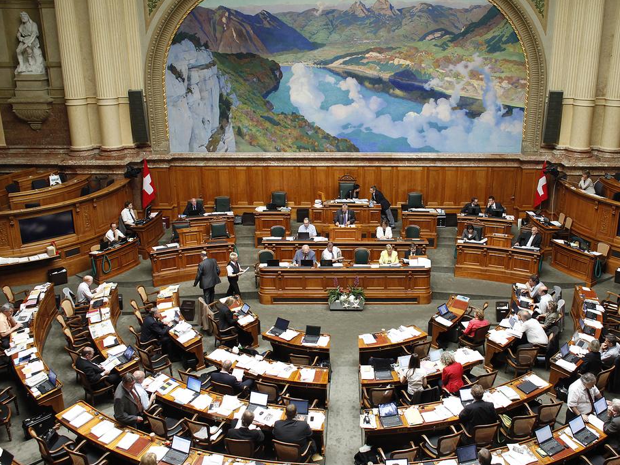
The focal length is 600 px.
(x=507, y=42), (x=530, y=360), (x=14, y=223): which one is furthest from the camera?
(x=507, y=42)

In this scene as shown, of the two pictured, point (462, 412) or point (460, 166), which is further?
point (460, 166)

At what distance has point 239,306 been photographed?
43.8ft

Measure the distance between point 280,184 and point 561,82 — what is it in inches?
380

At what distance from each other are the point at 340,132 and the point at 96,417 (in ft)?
42.7

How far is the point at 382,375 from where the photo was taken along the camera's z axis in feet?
35.1

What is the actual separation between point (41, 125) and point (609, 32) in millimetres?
17928

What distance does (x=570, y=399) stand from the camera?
30.5ft

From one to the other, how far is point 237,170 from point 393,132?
5.38 metres

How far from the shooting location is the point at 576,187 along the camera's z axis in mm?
17541

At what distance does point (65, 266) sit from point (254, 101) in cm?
782

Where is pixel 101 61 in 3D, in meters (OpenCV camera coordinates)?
(-6.37, -5.28, 18.87)

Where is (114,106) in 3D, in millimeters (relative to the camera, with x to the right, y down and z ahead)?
(-6135, -3965, 19323)

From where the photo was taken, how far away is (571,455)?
8368 mm

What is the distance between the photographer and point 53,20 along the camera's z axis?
62.1 feet

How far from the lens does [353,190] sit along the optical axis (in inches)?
764

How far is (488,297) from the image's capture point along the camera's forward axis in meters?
15.1

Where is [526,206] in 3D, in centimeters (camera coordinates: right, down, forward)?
(731, -86, 1989)

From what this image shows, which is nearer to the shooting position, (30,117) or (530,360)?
(530,360)

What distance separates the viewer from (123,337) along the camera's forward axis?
45.2ft

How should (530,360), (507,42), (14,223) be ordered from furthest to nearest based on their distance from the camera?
(507,42), (14,223), (530,360)

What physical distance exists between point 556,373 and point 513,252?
17.8 ft

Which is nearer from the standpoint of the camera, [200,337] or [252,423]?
[252,423]
